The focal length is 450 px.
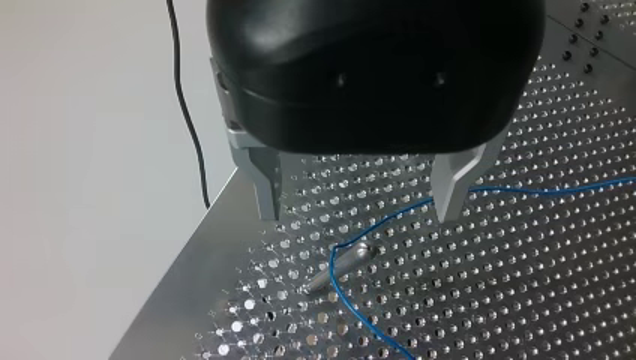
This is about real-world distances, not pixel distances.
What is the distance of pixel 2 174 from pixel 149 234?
1.132 ft

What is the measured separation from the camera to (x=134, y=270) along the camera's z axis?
1.035m

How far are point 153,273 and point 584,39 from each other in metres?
0.935

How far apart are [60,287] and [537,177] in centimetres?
96.4

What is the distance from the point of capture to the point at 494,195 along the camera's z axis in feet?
1.538

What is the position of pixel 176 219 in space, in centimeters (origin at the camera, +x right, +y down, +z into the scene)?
(-35.1, 6.1, 108.9)

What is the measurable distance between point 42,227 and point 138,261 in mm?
217

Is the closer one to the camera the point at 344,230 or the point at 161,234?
the point at 344,230

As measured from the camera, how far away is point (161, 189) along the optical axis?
110.0cm

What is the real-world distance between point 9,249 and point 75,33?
562mm

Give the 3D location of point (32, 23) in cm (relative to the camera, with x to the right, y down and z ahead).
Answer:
(-73.3, -43.1, 114.7)

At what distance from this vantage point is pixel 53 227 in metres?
1.016

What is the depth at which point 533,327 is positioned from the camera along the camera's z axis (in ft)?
1.420

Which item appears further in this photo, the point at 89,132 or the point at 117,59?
the point at 117,59

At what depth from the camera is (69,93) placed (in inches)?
43.90

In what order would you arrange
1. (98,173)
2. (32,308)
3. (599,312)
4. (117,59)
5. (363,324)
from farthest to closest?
(117,59) > (98,173) > (32,308) > (599,312) > (363,324)

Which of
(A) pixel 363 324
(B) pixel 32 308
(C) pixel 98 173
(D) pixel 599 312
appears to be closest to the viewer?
(A) pixel 363 324

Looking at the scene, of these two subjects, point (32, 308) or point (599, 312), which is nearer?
point (599, 312)

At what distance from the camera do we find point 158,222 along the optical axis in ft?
3.533

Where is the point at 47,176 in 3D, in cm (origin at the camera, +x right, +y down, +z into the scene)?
(-63.0, -4.1, 104.5)

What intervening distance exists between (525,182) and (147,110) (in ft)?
3.129

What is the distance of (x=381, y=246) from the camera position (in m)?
0.425

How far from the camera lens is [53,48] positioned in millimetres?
1140
